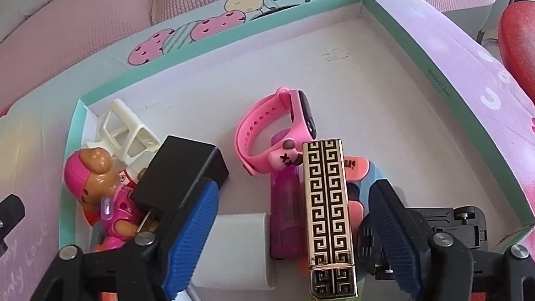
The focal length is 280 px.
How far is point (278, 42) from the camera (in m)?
0.25
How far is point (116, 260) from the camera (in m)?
0.07
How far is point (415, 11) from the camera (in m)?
0.27
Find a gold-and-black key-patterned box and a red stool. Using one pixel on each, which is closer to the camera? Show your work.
Gold-and-black key-patterned box: at (332, 278), depth: about 10.5 cm
Red stool: at (523, 21), depth: about 25.3 cm
Comparison: 10.5 < 25.3
Closer: gold-and-black key-patterned box
